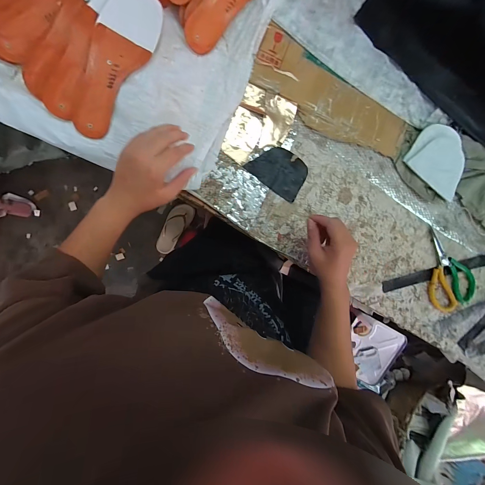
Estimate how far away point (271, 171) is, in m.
0.47
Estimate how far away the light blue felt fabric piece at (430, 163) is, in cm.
49.8
